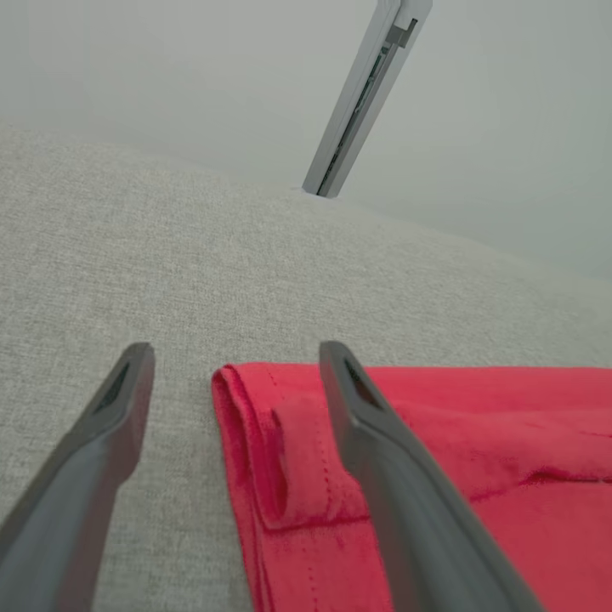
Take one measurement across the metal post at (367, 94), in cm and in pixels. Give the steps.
Real size ≈ 6.9 cm
Endpoints: (344, 84), (385, 103)
Size in the image = sqrt((385 - 344)^2 + (103 - 84)^2) = 45 px
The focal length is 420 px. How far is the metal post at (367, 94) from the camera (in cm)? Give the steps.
Depth = focal length * real size / size in the image = 420 * 6.9 / 45 = 64.4 cm
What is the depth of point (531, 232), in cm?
77.8
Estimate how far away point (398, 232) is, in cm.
33.5
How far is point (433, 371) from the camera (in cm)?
18.8
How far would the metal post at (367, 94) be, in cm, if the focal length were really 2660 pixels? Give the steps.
Depth = focal length * real size / size in the image = 2660 * 6.9 / 45 = 407.9 cm
